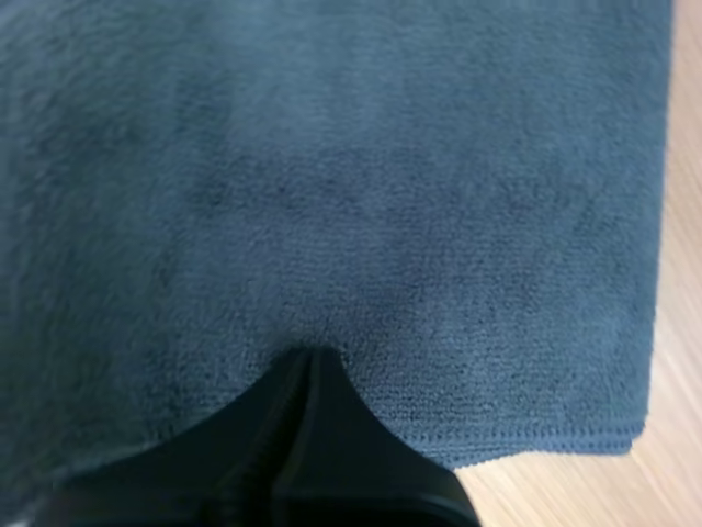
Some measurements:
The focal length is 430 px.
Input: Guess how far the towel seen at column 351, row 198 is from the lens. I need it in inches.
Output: It's roughly 4.9 in from the lens.
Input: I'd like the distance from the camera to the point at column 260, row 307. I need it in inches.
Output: It's about 4.7 in away.
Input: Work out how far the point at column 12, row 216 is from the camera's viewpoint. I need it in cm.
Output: It's roughly 10.2 cm from the lens.
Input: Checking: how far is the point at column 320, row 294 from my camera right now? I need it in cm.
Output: It's 12.2 cm away.
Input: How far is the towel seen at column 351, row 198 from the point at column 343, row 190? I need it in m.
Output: My estimate is 0.003 m.
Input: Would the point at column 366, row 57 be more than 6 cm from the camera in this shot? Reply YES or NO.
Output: YES
